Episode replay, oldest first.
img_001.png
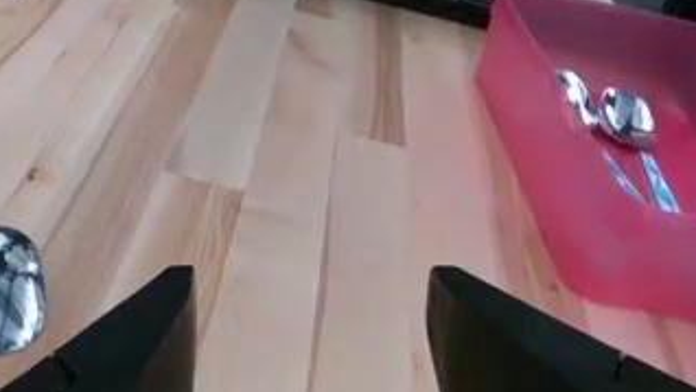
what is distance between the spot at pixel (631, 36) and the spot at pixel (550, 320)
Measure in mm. roughly 526 millimetres
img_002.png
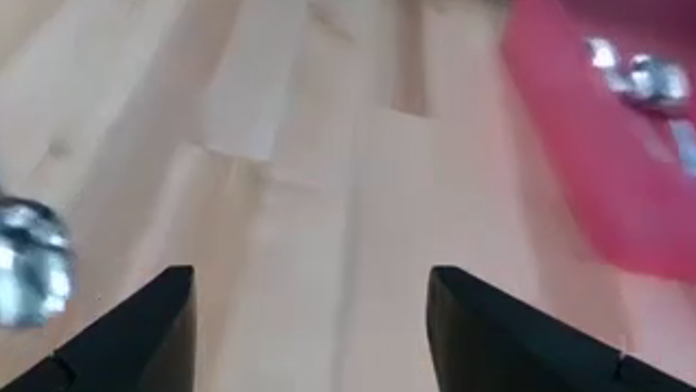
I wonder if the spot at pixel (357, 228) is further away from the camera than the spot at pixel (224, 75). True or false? false
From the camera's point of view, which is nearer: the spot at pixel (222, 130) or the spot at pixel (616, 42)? the spot at pixel (222, 130)
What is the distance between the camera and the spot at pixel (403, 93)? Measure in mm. roughly 451 millimetres
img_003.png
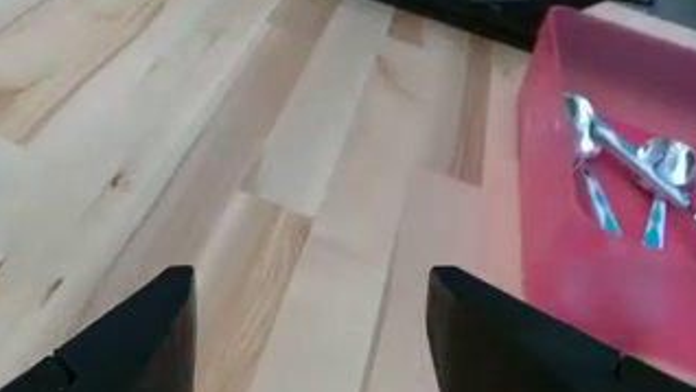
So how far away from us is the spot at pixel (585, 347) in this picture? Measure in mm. roughly 82 millimetres
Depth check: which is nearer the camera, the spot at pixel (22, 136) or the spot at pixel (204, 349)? the spot at pixel (204, 349)
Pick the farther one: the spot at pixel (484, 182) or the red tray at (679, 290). the spot at pixel (484, 182)
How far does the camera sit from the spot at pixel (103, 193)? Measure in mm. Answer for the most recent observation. roughly 343 millimetres
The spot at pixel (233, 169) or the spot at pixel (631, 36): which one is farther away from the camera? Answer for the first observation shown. the spot at pixel (631, 36)
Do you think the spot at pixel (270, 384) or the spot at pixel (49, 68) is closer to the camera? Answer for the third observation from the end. the spot at pixel (270, 384)
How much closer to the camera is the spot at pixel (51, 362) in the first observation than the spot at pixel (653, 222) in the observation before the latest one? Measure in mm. 279 millimetres
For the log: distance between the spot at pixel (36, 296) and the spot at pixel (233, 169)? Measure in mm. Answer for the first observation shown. roughly 137 millimetres
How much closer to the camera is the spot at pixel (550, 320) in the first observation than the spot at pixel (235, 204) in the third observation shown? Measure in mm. 277 millimetres
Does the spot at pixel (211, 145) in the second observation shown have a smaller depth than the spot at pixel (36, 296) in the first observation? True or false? false
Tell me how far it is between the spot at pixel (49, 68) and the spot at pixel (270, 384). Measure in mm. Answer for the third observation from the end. roughly 239 millimetres
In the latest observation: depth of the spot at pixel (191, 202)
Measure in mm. roughly 358 millimetres
